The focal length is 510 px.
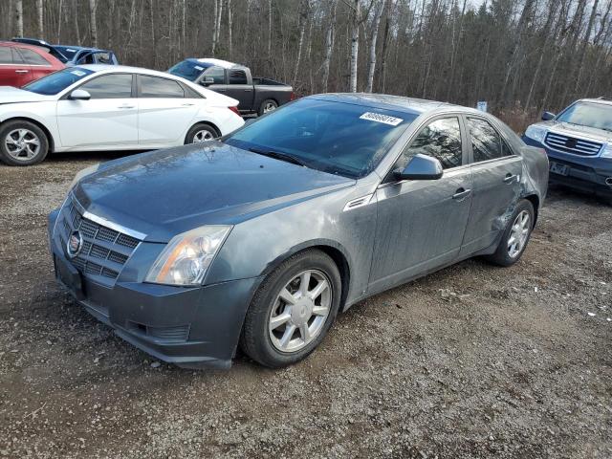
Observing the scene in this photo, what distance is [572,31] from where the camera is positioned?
3200 centimetres

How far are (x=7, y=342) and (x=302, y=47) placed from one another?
28782 mm

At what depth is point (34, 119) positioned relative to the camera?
730 centimetres

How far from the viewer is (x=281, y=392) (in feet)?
9.86

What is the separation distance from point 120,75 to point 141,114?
2.15ft

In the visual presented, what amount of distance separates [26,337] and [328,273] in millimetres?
1948

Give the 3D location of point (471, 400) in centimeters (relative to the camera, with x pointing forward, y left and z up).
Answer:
(315, -102, -105)

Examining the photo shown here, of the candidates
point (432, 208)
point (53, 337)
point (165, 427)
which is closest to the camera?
point (165, 427)

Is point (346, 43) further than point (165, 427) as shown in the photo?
Yes

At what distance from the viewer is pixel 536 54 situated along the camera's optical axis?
111 feet

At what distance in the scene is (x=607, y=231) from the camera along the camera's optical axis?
7.23 m

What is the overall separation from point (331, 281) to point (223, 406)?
1.00 m

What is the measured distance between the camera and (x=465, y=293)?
4.68 meters

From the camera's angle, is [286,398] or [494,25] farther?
[494,25]

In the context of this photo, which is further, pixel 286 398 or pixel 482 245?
pixel 482 245

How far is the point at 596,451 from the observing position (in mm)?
2834

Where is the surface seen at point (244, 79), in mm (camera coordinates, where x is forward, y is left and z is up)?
(13836, 1665, 4040)

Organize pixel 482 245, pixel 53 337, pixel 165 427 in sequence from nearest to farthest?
1. pixel 165 427
2. pixel 53 337
3. pixel 482 245

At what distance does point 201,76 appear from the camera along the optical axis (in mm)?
12828

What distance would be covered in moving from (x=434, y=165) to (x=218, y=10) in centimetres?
2622

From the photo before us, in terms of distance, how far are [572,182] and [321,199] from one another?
283 inches

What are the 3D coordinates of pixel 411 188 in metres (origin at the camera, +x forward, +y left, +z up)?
(3.69, -0.76, 0.29)

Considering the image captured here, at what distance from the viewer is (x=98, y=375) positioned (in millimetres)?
2959
